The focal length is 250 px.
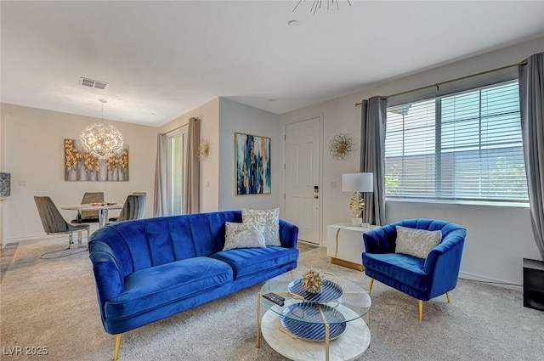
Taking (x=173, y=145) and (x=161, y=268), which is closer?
(x=161, y=268)

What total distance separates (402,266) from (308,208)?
268 centimetres

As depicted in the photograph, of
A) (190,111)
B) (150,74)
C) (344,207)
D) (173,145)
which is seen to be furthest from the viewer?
(173,145)

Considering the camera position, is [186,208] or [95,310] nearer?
[95,310]

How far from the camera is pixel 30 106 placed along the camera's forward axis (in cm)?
507

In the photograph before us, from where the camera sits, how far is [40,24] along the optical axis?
7.75ft

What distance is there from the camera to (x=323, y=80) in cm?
373

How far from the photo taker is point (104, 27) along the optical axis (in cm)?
243

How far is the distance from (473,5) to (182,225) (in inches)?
137

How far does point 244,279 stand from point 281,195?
3.05 m

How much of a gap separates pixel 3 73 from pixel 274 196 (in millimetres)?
4650

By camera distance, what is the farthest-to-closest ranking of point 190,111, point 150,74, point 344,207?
point 190,111 → point 344,207 → point 150,74

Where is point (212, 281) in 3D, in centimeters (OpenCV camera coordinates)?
(-53, 91, 223)

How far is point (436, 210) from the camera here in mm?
3352

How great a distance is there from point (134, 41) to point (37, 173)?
176 inches

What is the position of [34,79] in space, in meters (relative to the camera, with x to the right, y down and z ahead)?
(-3.49, -1.49, 3.66)

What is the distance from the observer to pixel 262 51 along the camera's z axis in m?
2.88

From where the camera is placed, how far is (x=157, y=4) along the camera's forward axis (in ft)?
6.94

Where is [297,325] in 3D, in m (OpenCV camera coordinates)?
(0.18, 1.03, 1.77)

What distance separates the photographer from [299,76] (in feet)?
11.8

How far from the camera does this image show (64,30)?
8.06 feet

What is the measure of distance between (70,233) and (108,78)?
9.30ft

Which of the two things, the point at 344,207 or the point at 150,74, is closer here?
the point at 150,74
